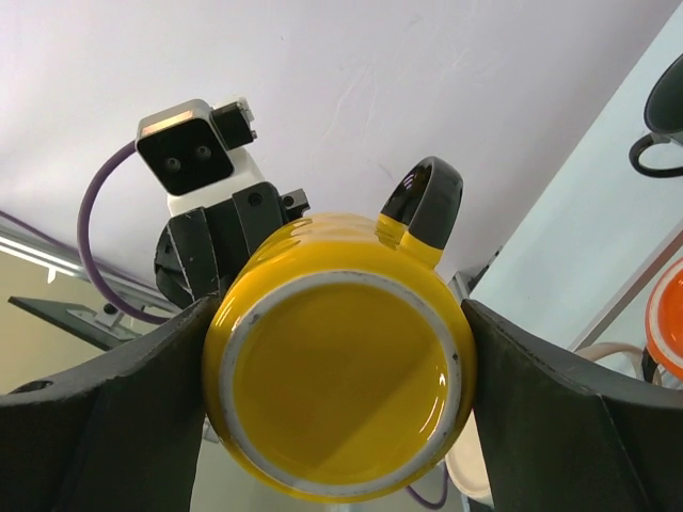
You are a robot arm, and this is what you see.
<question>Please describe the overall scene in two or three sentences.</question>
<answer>A yellow mug with a black handle is held between two dark gripper fingers, with its underside facing the camera. Behind it are a robotic device with a purple cable and a pale surface, while a dark mug and an orange item appear at the right edge.</answer>
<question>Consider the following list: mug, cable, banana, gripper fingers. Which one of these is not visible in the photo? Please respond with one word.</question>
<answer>Banana</answer>
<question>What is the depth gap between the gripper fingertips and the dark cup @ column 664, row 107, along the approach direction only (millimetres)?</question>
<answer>251</answer>
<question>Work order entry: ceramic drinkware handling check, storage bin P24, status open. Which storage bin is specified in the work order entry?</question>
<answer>Bin P24</answer>
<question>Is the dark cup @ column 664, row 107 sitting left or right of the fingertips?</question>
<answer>right</answer>
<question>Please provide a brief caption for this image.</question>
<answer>Robot gripper grasping a mug</answer>
